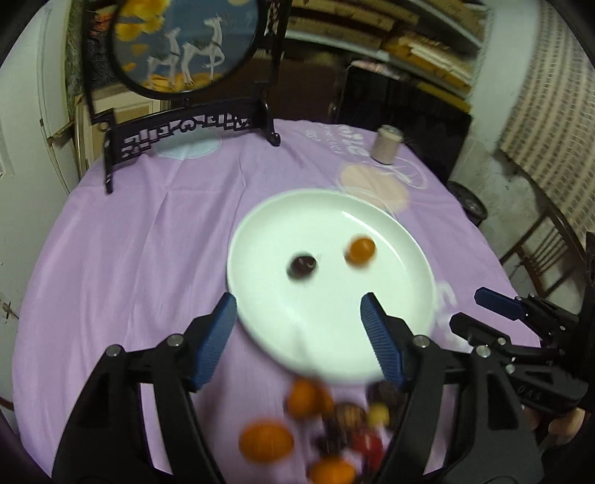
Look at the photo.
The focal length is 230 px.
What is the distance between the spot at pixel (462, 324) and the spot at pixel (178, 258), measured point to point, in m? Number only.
0.297

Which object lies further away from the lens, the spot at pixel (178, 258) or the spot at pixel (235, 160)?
spot at pixel (235, 160)

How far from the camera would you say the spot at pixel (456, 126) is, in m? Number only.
1.107

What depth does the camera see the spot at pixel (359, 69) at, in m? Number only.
0.866

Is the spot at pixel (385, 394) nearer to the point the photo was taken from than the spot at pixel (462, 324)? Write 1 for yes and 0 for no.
0

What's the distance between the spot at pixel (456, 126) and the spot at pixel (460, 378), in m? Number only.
1.639

